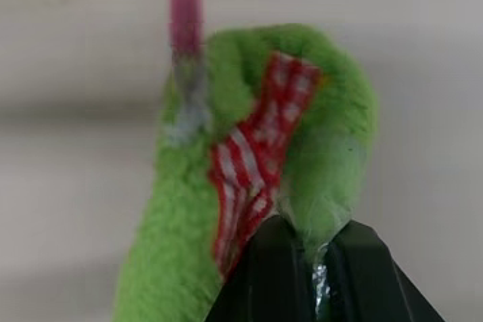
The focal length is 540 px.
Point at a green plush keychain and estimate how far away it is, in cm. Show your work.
Position in the image: (268, 117)
Opposite edges: (156, 176), (354, 201)
Span in the image = √((354 − 156)² + (201 − 176)²) = 200 px
Real span ≈ 3.3 cm
Depth = focal length × real span / span in the image = 540 × 3.3 / 200 = 8.9 cm
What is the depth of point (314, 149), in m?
0.09
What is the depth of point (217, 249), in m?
0.09
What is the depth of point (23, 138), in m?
0.13
